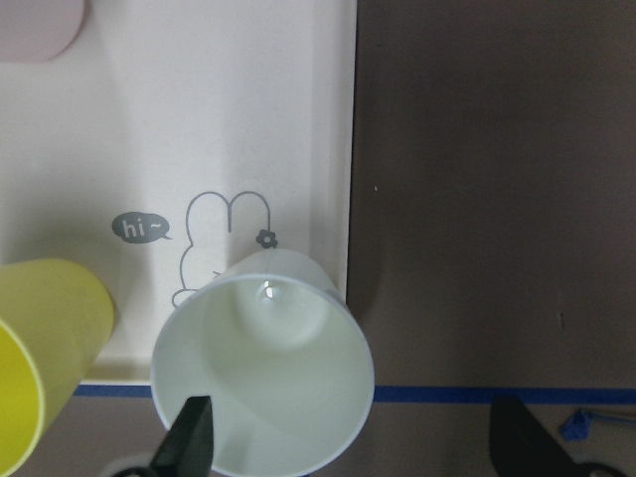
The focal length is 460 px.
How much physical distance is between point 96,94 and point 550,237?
234mm

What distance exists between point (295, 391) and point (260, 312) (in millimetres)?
51

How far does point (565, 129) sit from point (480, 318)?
0.341 ft

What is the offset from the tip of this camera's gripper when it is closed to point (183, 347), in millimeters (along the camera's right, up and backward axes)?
(-65, 17, -16)

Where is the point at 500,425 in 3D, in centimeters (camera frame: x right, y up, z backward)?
(5.4, -5.6, -13.9)

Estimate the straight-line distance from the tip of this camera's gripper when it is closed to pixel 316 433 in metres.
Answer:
0.026

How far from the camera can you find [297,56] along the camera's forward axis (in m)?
0.214

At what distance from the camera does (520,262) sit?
239mm

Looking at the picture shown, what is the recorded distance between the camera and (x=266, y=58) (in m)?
0.214

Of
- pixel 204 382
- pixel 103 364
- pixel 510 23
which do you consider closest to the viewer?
pixel 204 382

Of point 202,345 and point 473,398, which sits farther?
point 473,398

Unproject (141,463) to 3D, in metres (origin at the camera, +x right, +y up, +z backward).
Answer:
(-0.101, -0.126, -0.259)

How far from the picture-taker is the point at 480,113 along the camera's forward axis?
22.3 cm

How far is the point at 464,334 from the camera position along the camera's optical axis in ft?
0.811

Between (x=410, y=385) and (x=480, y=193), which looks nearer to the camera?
(x=480, y=193)

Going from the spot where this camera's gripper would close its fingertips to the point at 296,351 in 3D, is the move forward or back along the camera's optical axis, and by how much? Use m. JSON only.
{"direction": "forward", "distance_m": 0.080}

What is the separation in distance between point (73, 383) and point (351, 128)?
162 mm

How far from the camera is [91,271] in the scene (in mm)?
234

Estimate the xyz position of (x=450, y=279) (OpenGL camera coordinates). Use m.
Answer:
(0.068, -0.021, -0.241)

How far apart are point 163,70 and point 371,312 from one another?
157 mm

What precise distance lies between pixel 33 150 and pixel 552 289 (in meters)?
0.270

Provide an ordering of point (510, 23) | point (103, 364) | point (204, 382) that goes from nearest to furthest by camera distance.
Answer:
point (204, 382) < point (510, 23) < point (103, 364)

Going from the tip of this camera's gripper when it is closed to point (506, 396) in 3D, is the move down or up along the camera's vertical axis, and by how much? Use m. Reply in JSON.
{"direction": "down", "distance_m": 0.029}

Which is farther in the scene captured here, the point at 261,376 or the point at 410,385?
the point at 410,385

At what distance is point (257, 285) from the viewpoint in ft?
0.778

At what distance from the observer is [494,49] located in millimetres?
217

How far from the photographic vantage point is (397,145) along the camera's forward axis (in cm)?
22.6
